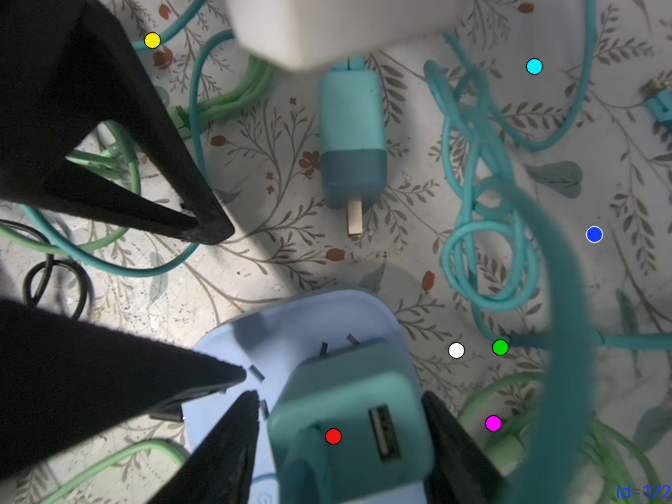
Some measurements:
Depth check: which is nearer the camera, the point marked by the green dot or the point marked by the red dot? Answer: point marked by the red dot
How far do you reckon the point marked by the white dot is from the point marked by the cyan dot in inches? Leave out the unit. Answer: 5.9
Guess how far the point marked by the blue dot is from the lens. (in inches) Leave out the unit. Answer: 5.9
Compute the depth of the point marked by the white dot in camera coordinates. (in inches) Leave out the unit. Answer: 5.8
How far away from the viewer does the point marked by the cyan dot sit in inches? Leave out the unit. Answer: 5.9
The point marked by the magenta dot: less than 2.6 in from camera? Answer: no
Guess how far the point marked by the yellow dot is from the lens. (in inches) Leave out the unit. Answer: 5.8
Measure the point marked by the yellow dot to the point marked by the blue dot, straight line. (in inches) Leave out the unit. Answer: 10.0
